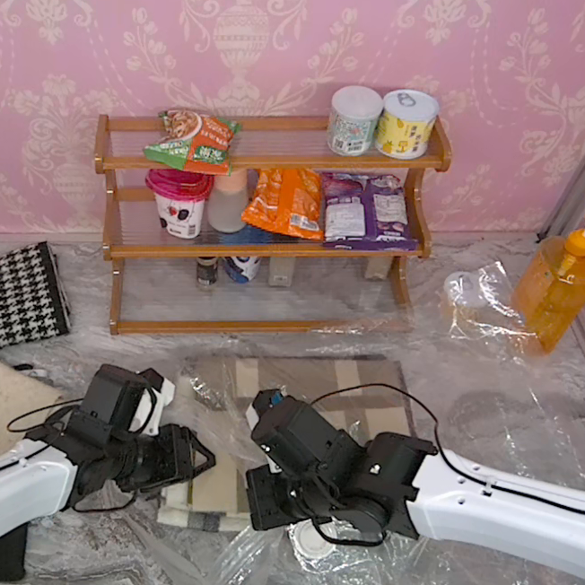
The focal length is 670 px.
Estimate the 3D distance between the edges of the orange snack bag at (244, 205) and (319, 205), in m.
0.123
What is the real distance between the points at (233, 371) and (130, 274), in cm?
33.0
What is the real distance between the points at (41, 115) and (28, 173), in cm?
12.8
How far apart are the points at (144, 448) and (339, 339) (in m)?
0.424
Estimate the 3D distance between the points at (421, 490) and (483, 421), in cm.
50.4
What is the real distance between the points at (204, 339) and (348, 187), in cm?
33.3
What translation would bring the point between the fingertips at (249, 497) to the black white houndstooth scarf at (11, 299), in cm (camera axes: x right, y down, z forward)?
-36.8, -24.5, 26.4
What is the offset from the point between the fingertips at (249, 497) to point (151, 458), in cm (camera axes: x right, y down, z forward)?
-11.9, -5.8, -3.8
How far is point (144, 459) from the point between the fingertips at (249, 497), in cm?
14.5
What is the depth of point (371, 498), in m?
0.575
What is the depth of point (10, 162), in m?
1.137
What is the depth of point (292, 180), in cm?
104.1
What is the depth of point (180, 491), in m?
0.884
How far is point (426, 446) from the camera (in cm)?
58.4
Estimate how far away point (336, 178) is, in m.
1.067
